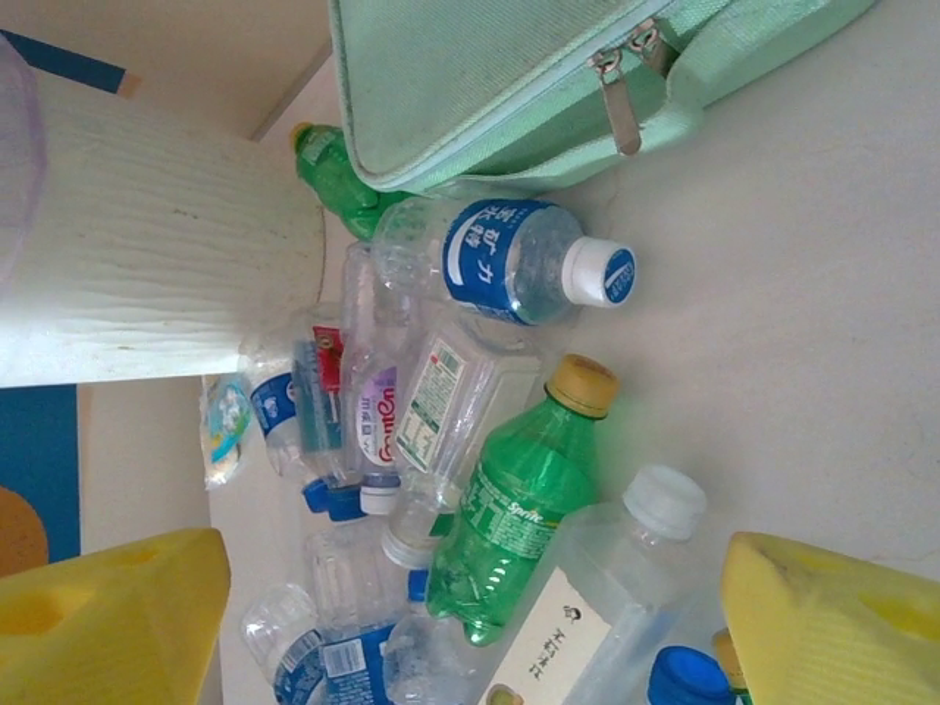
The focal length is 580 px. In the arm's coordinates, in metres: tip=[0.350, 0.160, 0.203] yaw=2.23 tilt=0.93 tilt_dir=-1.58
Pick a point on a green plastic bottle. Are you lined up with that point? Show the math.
Green plastic bottle: pixel (536, 466)
Where the gripper would land, going straight down: (827, 459)
Error right in the image ≈ -0.106 m
Error up in the image ≈ -0.009 m
Image right, in the arm's axes = (cos(yaw), sin(yaw)) = (cos(2.23), sin(2.23)) = (-0.612, 0.790)
Image up, in the arm's axes = (-sin(yaw), cos(yaw)) = (-0.790, -0.612)
Move = error right × image right + error up × image up = -0.106 × (-0.612, 0.790) + (-0.009) × (-0.790, -0.612) = (0.072, -0.078) m
New position = tip + move = (0.350, 0.160) + (0.072, -0.078) = (0.422, 0.082) m
Distance to move = √(0.072² + (-0.078)²) = 0.106 m
Lined up (within 0.02 m)? 0.106 ≥ 0.02, so no
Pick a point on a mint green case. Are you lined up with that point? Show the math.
Mint green case: pixel (475, 96)
Where the gripper would land, going straight down: (827, 459)
Error right in the image ≈ -0.106 m
Error up in the image ≈ 0.153 m
Image right, in the arm's axes = (cos(yaw), sin(yaw)) = (cos(2.23), sin(2.23)) = (-0.612, 0.790)
Image up, in the arm's axes = (-sin(yaw), cos(yaw)) = (-0.790, -0.612)
Move = error right × image right + error up × image up = -0.106 × (-0.612, 0.790) + 0.153 × (-0.790, -0.612) = (-0.056, -0.177) m
New position = tip + move = (0.350, 0.160) + (-0.056, -0.177) = (0.294, -0.017) m
Distance to move = √((-0.056)² + (-0.177)²) = 0.186 m
Lined up (within 0.02 m)? 0.186 ≥ 0.02, so no
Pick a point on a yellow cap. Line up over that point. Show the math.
Yellow cap: pixel (582, 385)
Where the gripper would land, going straight down: (827, 459)
Error right in the image ≈ -0.086 m
Error up in the image ≈ 0.029 m
Image right, in the arm's axes = (cos(yaw), sin(yaw)) = (cos(2.23), sin(2.23)) = (-0.612, 0.790)
Image up, in the arm's axes = (-sin(yaw), cos(yaw)) = (-0.790, -0.612)
Move = error right × image right + error up × image up = -0.086 × (-0.612, 0.790) + 0.029 × (-0.790, -0.612) = (0.030, -0.086) m
New position = tip + move = (0.350, 0.160) + (0.030, -0.086) = (0.380, 0.074) m
Distance to move = √(0.030² + (-0.086)²) = 0.091 m
Lined up already (within 0.02 m)? 0.091 ≥ 0.02, so no
